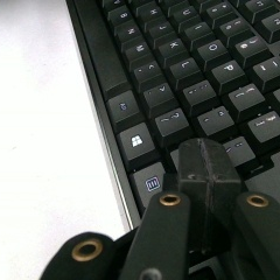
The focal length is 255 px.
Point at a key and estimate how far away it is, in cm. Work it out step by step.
Position in the image: (218, 70)
Opposite edges: (213, 84), (242, 70)
Span in the image = sqrt((242 - 213)**2 + (84 - 70)**2) = 32 px
Physical span ~ 1.7 cm
Depth = focal length * physical span / span in the image = 255 * 1.7 / 32 = 13.5 cm
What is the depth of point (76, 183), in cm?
13.8
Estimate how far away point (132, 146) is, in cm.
12.4
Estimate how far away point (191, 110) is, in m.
0.128
